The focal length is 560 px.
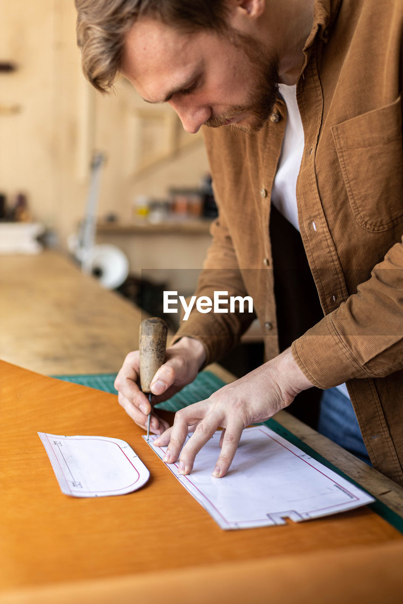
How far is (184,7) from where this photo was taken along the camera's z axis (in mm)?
734

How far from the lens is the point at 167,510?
694 millimetres

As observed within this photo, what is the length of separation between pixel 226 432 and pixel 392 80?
58cm

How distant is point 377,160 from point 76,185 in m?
3.77

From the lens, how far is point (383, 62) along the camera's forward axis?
86cm

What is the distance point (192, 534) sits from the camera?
0.63m

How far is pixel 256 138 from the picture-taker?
1126 millimetres

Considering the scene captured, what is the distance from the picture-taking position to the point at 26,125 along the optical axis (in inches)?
163

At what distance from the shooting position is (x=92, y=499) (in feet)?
2.32

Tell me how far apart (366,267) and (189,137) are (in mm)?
3795

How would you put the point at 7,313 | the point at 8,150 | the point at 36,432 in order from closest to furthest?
the point at 36,432
the point at 7,313
the point at 8,150

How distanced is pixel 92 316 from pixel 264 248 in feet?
3.23

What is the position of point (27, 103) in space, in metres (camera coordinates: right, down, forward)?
(-1.28, -1.46, 4.13)

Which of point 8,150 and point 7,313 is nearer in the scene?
point 7,313

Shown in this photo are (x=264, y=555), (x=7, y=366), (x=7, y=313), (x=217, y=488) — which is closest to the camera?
(x=264, y=555)

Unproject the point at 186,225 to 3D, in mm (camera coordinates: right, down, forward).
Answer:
(-114, -596, 4398)

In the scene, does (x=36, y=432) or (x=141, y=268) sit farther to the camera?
(x=141, y=268)

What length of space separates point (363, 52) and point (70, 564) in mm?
809

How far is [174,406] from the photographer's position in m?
1.16

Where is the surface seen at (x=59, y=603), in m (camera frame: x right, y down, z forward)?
(-0.12, 0.26, 0.49)

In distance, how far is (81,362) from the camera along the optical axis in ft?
4.83

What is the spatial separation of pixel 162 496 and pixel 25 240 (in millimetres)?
3386

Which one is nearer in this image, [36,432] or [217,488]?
[217,488]
